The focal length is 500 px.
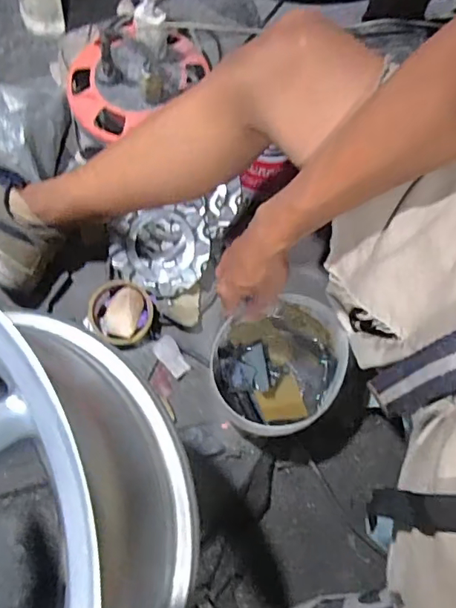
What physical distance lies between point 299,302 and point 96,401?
0.962 ft

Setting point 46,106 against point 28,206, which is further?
point 46,106

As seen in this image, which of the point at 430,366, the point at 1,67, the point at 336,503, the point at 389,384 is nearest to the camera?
the point at 430,366

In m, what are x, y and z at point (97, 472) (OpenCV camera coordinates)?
(-0.095, 0.123, 0.348)

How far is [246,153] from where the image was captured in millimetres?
549

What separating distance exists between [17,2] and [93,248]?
45.1 centimetres

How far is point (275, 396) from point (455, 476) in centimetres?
29.7

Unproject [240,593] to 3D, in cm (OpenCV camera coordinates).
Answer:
(1.3, 34.3, 57.1)

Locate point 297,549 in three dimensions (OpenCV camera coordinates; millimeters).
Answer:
(82, 298, 592)

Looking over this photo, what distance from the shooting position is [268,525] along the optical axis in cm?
59.5

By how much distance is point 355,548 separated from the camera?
588mm

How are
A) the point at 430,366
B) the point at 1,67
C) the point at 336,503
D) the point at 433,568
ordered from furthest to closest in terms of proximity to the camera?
the point at 1,67 → the point at 336,503 → the point at 430,366 → the point at 433,568

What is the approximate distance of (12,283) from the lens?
0.627m

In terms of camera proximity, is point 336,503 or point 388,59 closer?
point 388,59

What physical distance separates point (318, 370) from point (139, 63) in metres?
0.474

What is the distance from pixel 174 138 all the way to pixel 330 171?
201 mm

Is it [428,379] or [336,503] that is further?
[336,503]

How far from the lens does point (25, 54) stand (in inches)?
31.44

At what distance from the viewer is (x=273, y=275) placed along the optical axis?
515 mm

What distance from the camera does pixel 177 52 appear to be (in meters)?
0.715

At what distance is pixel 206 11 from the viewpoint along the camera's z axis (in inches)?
33.27

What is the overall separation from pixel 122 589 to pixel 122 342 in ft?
1.145

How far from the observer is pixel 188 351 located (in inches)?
26.30
